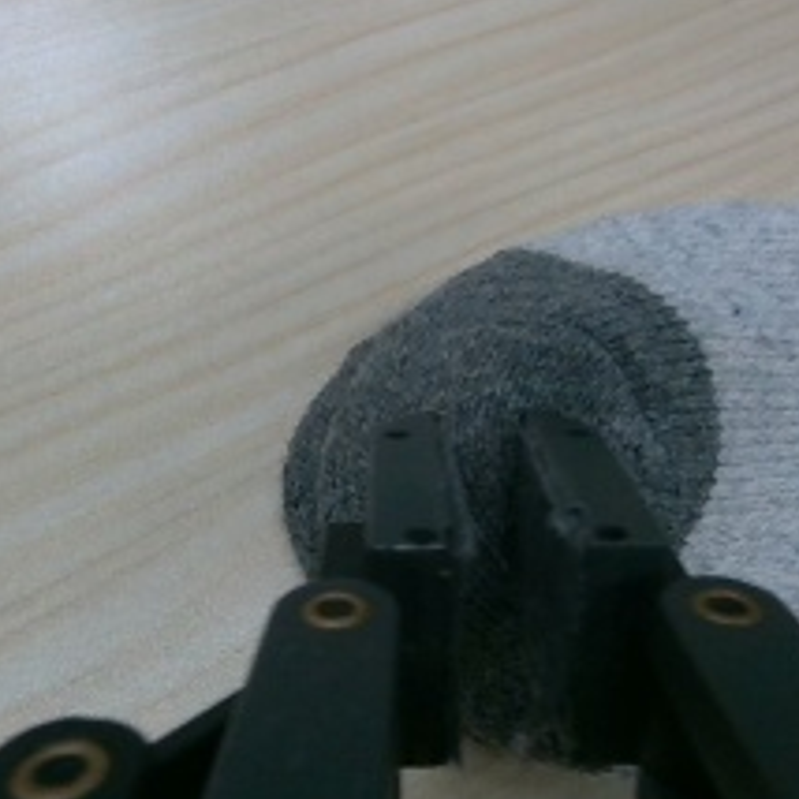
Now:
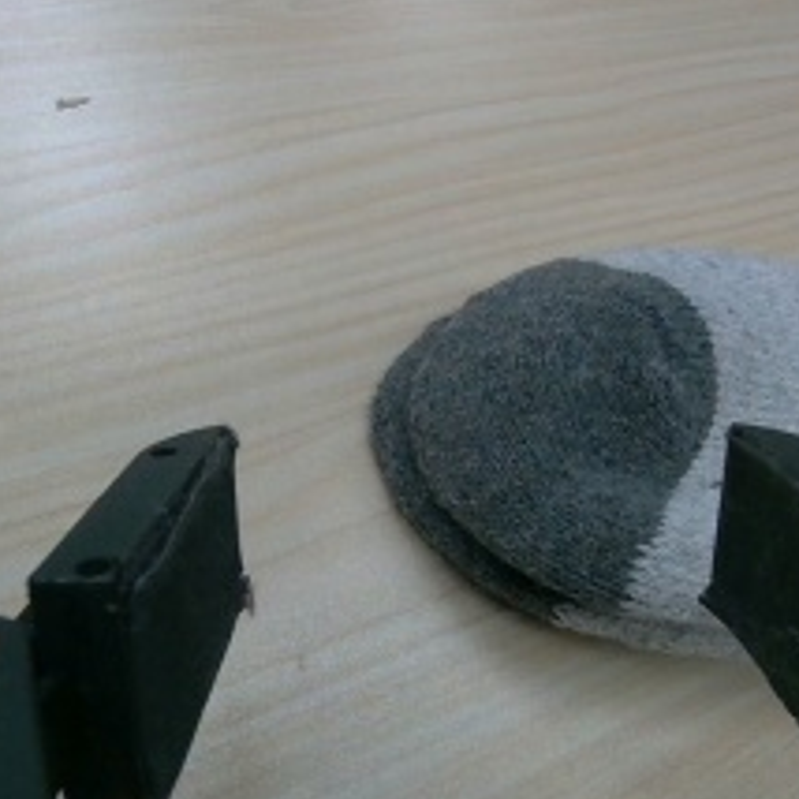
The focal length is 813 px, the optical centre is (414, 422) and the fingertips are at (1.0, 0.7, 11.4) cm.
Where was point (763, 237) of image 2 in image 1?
[789, 149]
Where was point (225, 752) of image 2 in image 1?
out of view
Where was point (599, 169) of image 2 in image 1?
[572, 87]
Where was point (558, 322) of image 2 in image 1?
[486, 376]
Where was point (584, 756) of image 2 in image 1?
out of view
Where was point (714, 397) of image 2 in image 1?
[716, 445]
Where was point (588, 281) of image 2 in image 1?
[530, 301]
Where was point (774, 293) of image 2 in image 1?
out of view
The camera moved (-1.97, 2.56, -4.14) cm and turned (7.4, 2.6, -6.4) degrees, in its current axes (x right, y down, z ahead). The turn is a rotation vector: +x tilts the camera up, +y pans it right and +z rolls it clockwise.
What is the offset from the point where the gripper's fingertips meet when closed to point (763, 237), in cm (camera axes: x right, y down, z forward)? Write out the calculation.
Same point in image 1: (789, 149)
Lens distortion: small
With the camera's turn undone = (789, 149) rotated by (-7.4, -2.6, 6.4) degrees = (755, 304)
Shift in y = 304 - 237 = 67 px
Pixels from centre = 304 - 422 = -118 px
Depth = (focal length × move down - pixels from centre × move ahead) / shift = (813 × 2.56 - (-118) × (-4.14)) / 67 = (2081.28 - 488.52) / 67 = 1592.76 / 67 = 23.8 cm
Right of the camera = (x - centre x) × depth / focal length = (763 - 414) × 23.8 / 813 = 10.2 cm
Down from the camera = (y - centre y) × depth / focal length = (237 - 422) × 23.8 / 813 = -5.4 cm
From the fingertips = (right, down, depth) - fingertips = (10.2, -5.4, 23.8) - (1.0, 0.7, 11.4) = (9.2, -6.1, 12.4) cm
Between the fingers? no
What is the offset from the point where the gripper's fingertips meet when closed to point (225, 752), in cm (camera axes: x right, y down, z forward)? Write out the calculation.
Same point in image 1: out of view, so can't triangulate
Depth ≈ 13.4 cm
Right of the camera = (x - centre x) × depth / focal length = (225 - 414) × 13.4 / 813 = -3.1 cm
Down from the camera = (y - centre y) × depth / focal length = (752 - 422) × 13.4 / 813 = 5.4 cm
From the fingertips = (right, down, depth) - fingertips = (-3.1, 5.4, 13.4) - (1.0, 0.7, 11.4) = (-4.1, 4.7, 2.0) cm
Between the fingers? no
